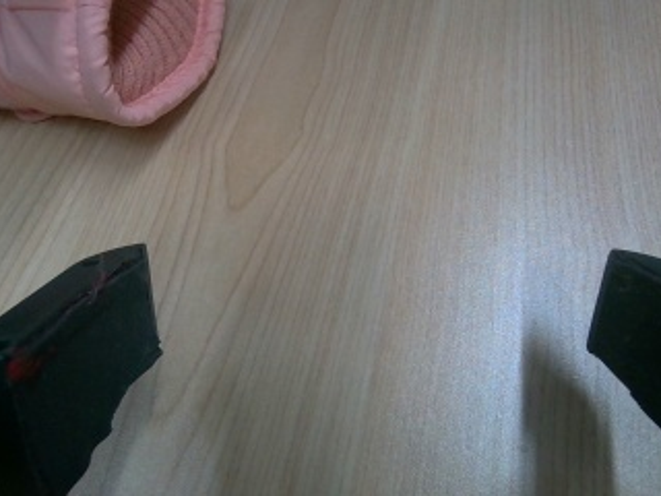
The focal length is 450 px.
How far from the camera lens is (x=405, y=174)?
133mm

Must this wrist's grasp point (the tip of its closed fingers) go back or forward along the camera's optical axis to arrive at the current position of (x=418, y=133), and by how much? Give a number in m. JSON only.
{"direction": "forward", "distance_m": 0.027}

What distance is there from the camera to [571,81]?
0.146 metres

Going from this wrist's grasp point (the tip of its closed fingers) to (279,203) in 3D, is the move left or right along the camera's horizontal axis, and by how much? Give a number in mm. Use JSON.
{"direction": "left", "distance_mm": 24}

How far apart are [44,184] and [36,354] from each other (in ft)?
0.346

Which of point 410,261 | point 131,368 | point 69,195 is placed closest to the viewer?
point 131,368

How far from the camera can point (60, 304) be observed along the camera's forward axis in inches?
2.55

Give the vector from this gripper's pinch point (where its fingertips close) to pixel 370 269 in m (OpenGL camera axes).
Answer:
(0.001, 0.002, -0.006)

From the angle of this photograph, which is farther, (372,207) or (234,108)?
(234,108)

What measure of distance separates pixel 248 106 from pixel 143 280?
0.089m

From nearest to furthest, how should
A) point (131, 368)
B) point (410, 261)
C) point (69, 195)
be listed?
point (131, 368) < point (410, 261) < point (69, 195)

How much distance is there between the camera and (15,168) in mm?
147

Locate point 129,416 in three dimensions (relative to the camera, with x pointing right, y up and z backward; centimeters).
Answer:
(-4.8, -4.0, -10.5)

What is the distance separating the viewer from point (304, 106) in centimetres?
15.0

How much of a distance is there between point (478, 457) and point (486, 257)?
49 mm

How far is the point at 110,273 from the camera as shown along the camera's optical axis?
74 millimetres

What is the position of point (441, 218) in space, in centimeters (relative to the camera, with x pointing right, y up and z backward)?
(3.1, 0.8, -12.5)

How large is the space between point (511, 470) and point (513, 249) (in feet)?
0.177

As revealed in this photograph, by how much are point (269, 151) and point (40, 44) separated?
6.8 cm

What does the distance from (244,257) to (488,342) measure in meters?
0.067

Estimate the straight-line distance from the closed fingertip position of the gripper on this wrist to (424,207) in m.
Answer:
0.029

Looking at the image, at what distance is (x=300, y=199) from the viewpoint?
0.132m

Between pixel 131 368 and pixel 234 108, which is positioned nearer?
pixel 131 368

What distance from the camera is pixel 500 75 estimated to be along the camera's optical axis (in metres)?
0.150

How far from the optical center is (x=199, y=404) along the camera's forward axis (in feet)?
0.346

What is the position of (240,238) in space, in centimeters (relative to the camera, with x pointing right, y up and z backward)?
(-2.5, 0.3, -12.7)
